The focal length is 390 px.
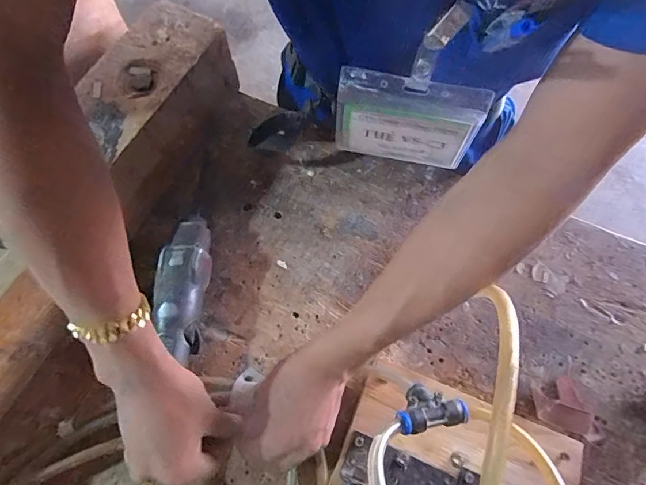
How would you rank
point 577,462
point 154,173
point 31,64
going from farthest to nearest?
point 154,173 → point 577,462 → point 31,64

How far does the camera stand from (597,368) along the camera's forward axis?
0.422 m

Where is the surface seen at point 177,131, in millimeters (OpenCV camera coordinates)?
(-174, -133, 470)

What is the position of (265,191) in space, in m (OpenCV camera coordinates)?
(-0.074, -0.065, 0.503)

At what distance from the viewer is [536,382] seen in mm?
409

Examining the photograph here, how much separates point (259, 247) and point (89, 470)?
0.272 m

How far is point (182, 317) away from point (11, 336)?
149mm

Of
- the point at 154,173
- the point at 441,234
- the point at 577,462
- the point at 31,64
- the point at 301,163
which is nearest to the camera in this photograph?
the point at 31,64

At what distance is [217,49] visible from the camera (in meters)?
0.483

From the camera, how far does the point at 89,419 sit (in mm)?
376

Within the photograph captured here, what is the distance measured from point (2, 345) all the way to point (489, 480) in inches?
16.01

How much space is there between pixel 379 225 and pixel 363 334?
0.201 m

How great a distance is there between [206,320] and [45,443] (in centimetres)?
17.8

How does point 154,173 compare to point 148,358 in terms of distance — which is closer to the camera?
point 148,358

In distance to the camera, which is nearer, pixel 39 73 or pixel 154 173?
pixel 39 73

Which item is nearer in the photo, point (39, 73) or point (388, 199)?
point (39, 73)

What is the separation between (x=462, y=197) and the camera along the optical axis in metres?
0.283

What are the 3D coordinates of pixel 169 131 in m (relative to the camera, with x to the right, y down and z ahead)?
(-0.177, -0.129, 0.455)

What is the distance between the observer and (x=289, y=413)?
32.9 cm

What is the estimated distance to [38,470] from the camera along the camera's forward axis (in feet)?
1.158

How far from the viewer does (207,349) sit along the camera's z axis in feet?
1.367

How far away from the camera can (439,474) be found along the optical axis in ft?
1.175

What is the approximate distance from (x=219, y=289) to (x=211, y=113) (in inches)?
9.36
